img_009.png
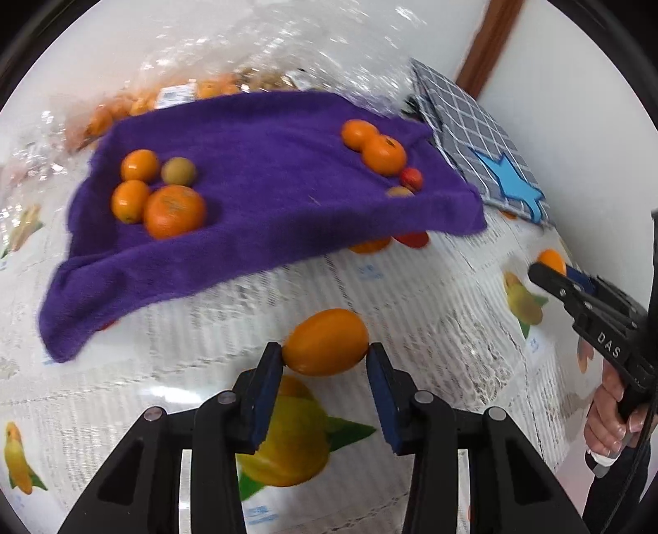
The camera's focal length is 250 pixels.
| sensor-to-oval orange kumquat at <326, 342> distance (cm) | 10.8 |
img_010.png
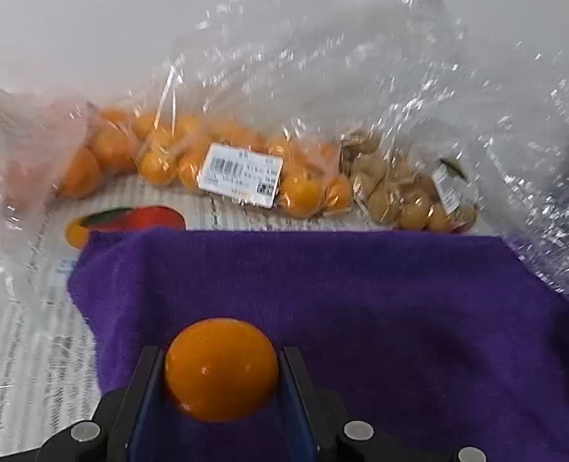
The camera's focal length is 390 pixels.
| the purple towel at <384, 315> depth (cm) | 23.7 |
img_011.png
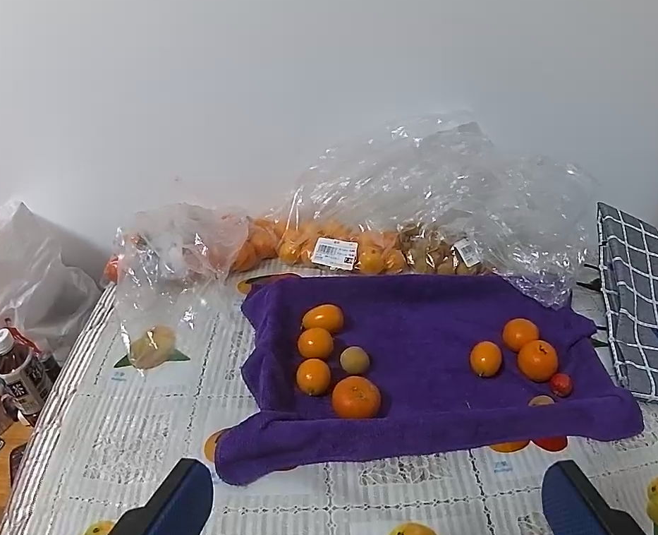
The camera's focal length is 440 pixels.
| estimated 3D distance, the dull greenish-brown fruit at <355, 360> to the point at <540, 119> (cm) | 47.2 |
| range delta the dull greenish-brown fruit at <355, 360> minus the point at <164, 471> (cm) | 8.4 |
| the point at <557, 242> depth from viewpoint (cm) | 47.4 |
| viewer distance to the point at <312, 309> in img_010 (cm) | 22.7 |
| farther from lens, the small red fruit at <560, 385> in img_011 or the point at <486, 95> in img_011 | point at <486, 95> in img_011 |
